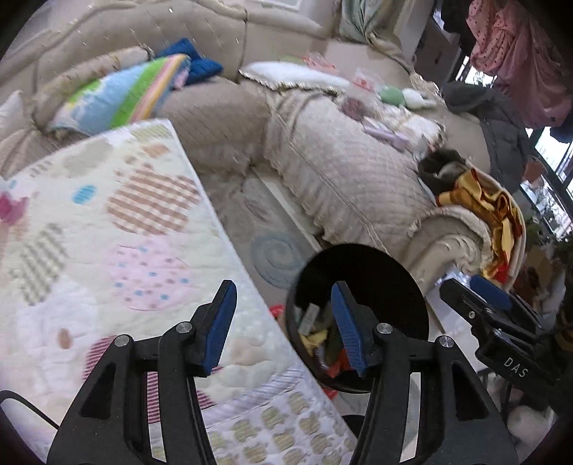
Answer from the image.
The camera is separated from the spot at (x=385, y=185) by 637 mm.
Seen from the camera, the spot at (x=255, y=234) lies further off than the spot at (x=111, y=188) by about 653 mm.
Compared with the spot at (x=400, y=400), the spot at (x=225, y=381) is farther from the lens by 104 mm.
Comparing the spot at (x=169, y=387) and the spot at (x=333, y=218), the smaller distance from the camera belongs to the spot at (x=169, y=387).
